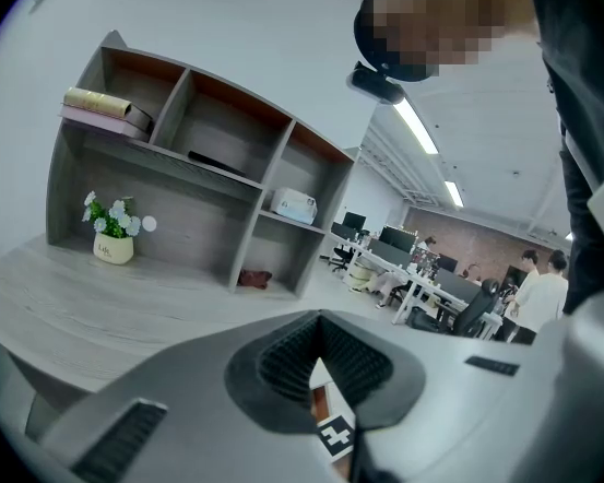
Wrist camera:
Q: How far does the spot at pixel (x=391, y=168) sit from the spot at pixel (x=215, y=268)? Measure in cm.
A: ~417.6 centimetres
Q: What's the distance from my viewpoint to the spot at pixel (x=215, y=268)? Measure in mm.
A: ~545 millimetres
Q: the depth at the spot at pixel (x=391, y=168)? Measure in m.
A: ~3.382 metres
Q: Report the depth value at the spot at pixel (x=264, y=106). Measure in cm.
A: ~35.3 centimetres
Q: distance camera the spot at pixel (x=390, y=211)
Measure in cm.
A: ~431.0 centimetres
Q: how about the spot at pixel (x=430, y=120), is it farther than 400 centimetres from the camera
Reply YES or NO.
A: NO
